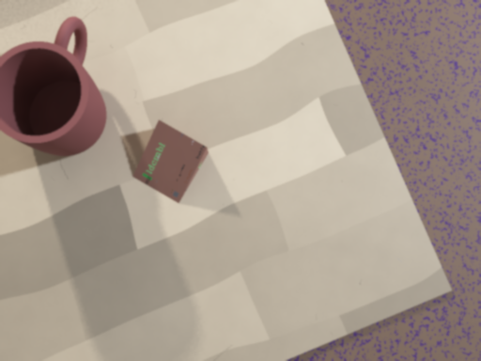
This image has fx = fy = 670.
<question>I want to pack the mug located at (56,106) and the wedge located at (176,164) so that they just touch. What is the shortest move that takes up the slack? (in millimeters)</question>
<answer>About 38 millimetres</answer>
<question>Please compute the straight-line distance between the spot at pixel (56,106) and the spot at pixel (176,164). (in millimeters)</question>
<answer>About 109 millimetres</answer>
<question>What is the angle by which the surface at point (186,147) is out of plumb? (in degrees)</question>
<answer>About 60°</answer>
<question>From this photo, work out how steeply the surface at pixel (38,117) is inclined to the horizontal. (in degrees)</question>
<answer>About 0°</answer>
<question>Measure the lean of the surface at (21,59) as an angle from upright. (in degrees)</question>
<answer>About 0°</answer>
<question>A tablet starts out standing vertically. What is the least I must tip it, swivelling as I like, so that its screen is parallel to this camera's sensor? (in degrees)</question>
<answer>About 83°</answer>
